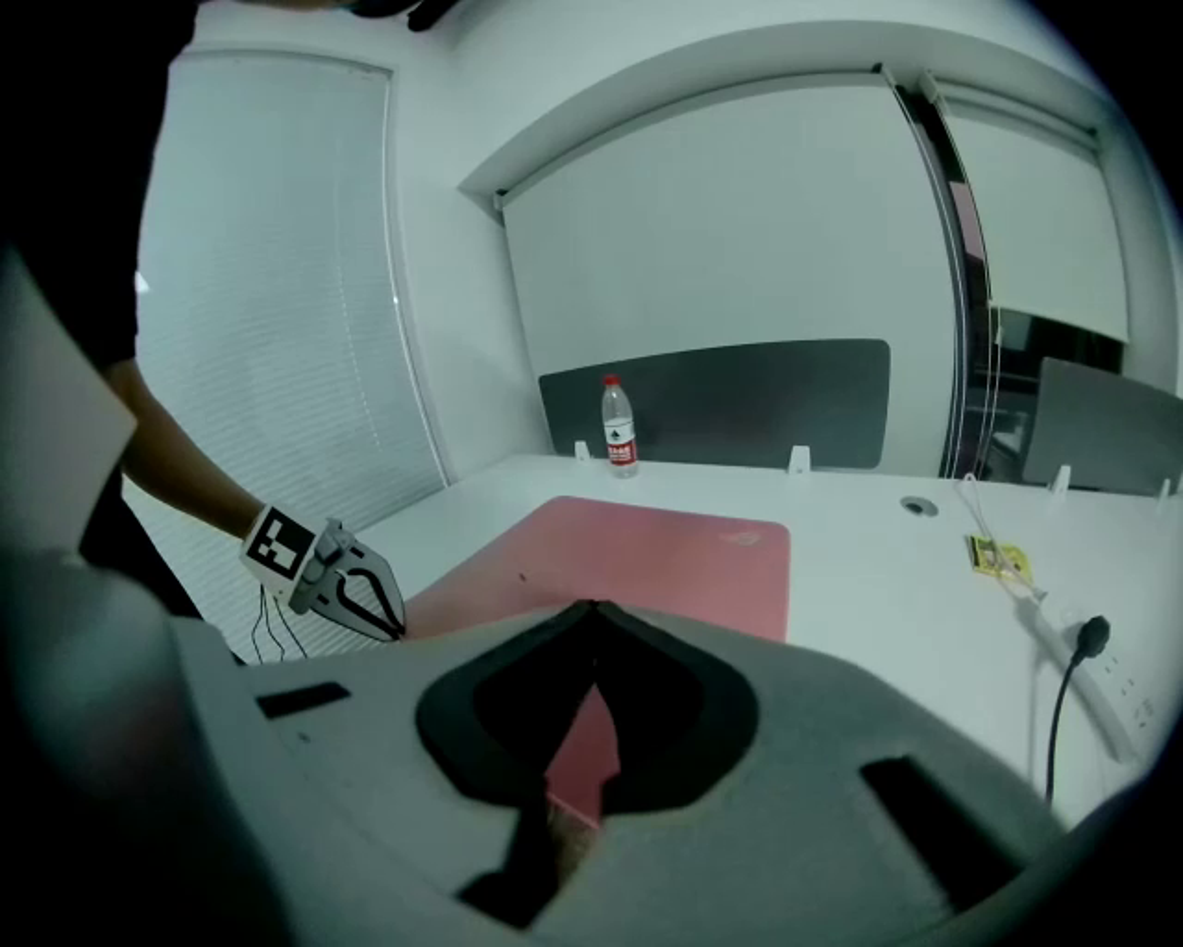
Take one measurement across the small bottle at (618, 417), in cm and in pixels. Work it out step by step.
Physical size ≈ 22.3 cm
Endpoints: (613, 375), (625, 476)
Apparent size = √((625 - 613)² + (476 - 375)²) = 102 px
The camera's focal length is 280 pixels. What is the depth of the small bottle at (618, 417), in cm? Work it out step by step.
Distance = focal length · physical size / apparent size = 280 · 22.3 / 102 = 61.2 cm
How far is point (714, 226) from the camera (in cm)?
55.3
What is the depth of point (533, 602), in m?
0.318
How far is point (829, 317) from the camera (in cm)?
49.7
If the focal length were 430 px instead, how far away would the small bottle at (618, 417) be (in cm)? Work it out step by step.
Distance = focal length · physical size / apparent size = 430 · 22.3 / 102 = 94.0 cm
